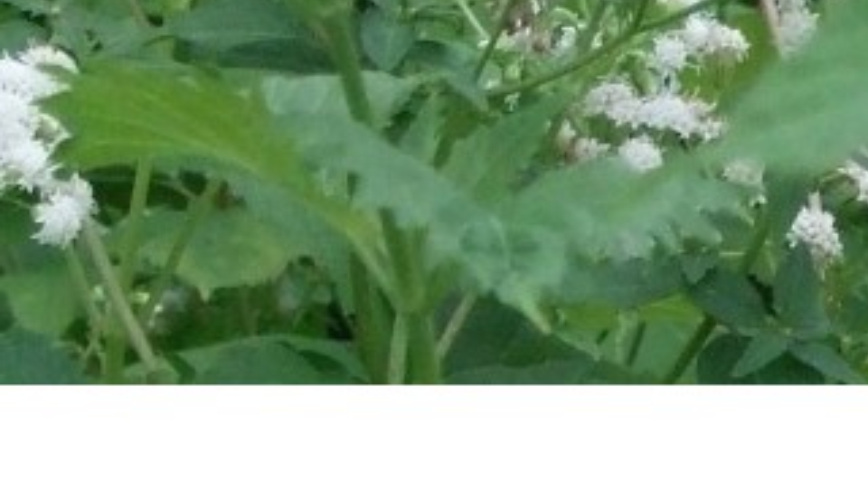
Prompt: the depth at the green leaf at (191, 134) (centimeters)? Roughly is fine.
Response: 40 centimeters.

